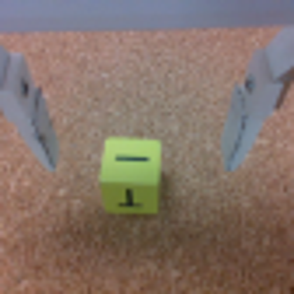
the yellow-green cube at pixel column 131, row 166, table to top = 3.6cm.
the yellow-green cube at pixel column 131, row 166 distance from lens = 21.3cm.
